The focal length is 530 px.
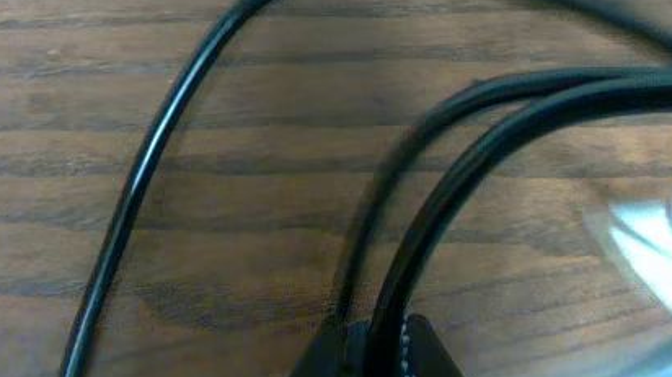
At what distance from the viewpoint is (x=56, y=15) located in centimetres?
12.9

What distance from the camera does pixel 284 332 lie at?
0.411 feet

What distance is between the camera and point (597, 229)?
0.136m

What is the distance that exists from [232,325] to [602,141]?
107mm

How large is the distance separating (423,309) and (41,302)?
8.5 cm

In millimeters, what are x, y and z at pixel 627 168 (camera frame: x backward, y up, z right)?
(-139, 5, 80)

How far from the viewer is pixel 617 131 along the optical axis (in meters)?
0.140

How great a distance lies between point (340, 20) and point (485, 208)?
0.201ft

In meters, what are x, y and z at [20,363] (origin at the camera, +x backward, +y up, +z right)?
(-0.119, -0.037, -0.067)

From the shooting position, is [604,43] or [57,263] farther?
[604,43]

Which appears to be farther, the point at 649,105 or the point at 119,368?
the point at 649,105

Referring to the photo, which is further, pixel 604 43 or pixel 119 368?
pixel 604 43

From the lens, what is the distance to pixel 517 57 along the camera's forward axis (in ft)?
0.459

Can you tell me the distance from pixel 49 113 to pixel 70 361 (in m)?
0.055

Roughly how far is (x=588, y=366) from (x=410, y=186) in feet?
0.210

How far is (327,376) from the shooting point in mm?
72

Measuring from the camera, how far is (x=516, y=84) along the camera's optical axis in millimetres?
139

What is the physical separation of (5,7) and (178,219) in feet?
0.212

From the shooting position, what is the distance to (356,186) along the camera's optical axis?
0.131m

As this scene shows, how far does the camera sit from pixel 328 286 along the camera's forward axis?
12.8 centimetres

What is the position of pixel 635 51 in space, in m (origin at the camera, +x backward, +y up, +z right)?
(-0.144, 0.039, 0.086)
